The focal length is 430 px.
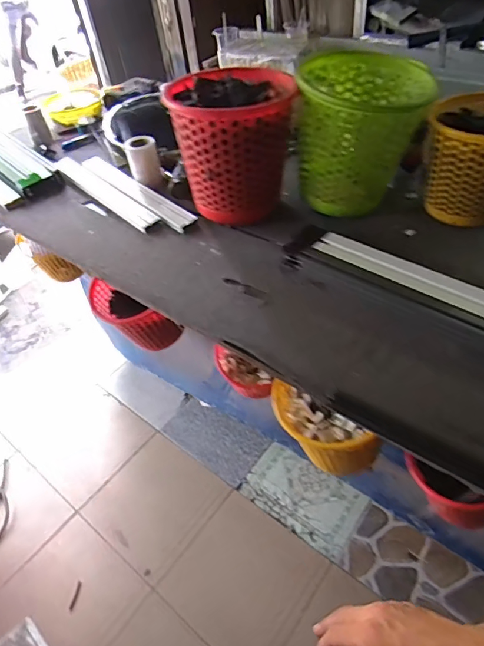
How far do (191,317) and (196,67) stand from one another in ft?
6.51

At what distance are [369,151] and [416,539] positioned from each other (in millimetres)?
1314

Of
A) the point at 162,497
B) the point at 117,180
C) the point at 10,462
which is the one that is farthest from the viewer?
the point at 10,462

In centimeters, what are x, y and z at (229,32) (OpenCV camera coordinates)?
(-6.9, -157.7, 235.5)

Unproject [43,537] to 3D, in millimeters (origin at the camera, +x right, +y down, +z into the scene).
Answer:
(-773, 835, 1684)

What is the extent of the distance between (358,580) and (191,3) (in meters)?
2.62

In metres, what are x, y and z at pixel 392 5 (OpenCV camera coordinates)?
(0.714, -1.505, 2.056)

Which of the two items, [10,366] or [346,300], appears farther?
[10,366]

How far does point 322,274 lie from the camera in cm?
80.2

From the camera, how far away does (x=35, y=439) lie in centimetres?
202.4

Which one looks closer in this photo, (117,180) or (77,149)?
(117,180)

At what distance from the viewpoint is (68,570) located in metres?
1.59

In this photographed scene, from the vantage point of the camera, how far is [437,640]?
0.39 metres

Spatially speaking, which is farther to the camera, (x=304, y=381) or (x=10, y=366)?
(x=10, y=366)

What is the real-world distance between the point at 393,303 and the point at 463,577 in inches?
46.48

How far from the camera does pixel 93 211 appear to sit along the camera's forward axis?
108.4 centimetres

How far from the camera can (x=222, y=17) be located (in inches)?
90.25

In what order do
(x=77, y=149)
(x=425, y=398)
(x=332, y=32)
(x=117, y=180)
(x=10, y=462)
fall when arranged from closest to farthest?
(x=425, y=398)
(x=117, y=180)
(x=77, y=149)
(x=10, y=462)
(x=332, y=32)

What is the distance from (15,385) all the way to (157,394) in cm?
79.9

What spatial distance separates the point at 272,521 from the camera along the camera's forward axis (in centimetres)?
160.6

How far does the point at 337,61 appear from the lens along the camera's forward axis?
3.169ft

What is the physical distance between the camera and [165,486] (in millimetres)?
1772

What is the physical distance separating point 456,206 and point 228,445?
135.5 cm
